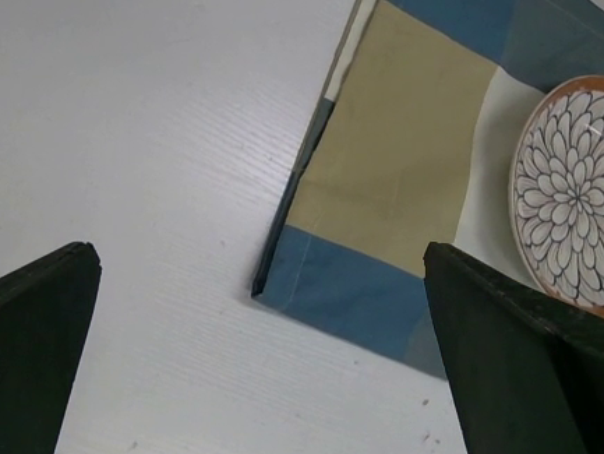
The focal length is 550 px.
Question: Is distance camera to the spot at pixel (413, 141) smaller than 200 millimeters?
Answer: Nope

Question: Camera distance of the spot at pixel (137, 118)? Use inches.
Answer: 13.7

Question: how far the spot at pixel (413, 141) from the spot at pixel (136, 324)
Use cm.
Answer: 24.3

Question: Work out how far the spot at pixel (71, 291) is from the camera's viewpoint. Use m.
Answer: 0.130

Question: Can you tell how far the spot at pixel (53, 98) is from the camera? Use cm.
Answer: 32.8

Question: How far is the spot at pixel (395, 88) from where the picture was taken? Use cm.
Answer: 41.8

